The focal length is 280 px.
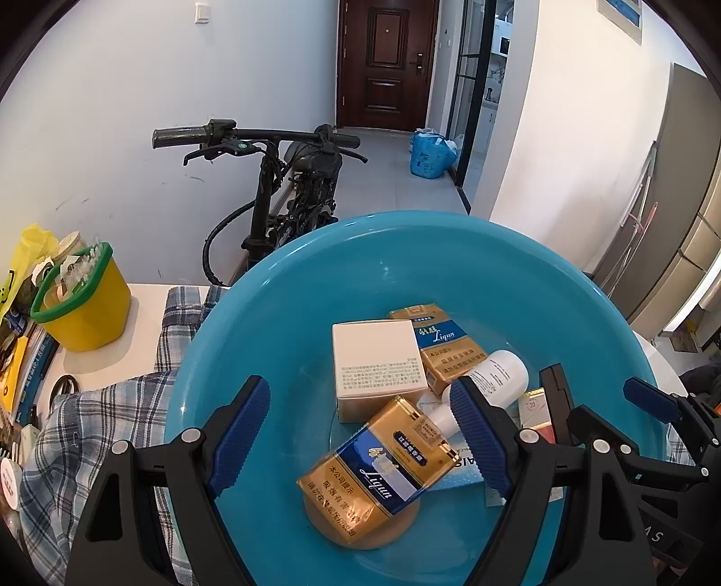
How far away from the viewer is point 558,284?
20.5 cm

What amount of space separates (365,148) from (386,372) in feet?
10.052

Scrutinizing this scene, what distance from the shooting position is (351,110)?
307.4 centimetres

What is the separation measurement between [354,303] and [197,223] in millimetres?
942

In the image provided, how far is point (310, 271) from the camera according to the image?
199 millimetres

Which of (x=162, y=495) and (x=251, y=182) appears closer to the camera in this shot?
(x=162, y=495)

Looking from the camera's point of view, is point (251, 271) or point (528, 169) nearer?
point (251, 271)

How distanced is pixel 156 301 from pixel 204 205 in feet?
2.680

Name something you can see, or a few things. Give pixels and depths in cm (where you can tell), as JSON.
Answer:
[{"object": "blue basin", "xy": [563, 293], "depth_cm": 20.3}, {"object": "bicycle", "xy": [261, 197], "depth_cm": 54.0}, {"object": "plaid cloth", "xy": [90, 428]}, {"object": "white bottle", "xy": [496, 377], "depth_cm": 16.4}, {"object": "white box", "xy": [379, 361], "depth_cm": 17.9}]

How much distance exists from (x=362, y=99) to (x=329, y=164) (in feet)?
9.159

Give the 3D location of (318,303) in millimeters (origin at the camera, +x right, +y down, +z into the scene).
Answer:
(-32, -1, 211)

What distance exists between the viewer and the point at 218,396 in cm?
13.2

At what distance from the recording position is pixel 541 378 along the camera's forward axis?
0.175 m

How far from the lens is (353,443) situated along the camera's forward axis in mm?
148

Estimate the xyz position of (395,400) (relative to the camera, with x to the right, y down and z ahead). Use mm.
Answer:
(21, 57, 157)

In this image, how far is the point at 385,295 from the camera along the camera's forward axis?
0.805 feet

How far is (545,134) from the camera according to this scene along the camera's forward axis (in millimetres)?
881

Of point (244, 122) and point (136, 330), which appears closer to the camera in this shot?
point (136, 330)
